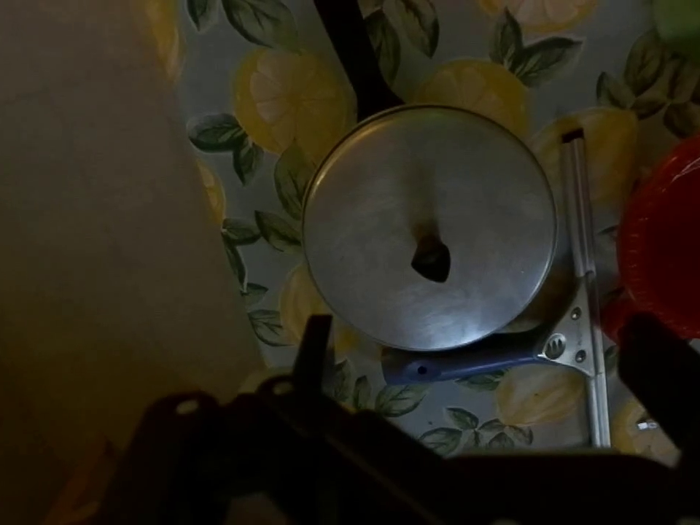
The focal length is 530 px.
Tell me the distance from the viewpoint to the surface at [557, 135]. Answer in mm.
about 358mm
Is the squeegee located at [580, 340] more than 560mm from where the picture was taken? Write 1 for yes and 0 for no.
0
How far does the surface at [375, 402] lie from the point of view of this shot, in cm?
about 45.4cm
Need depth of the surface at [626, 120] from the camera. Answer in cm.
about 35.0cm
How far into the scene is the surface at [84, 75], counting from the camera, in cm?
about 110.0cm
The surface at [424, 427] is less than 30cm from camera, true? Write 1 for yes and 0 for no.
0
